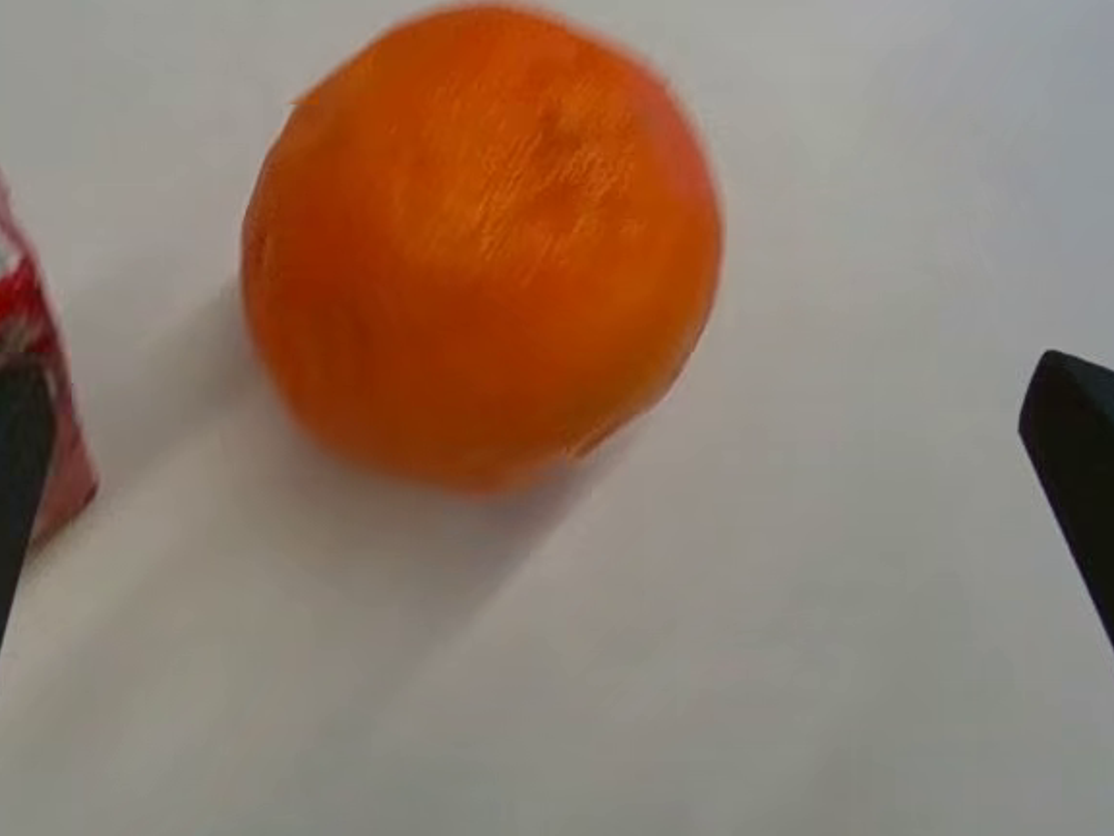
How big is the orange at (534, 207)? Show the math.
Physical size ≈ 7.5 cm
Edges: (281, 396), (680, 99)
Size in pixels = √((680 - 281)² + (396 - 99)²) = 497 px
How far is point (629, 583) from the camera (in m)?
0.233
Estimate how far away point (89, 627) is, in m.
0.213
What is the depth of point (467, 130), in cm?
17.3
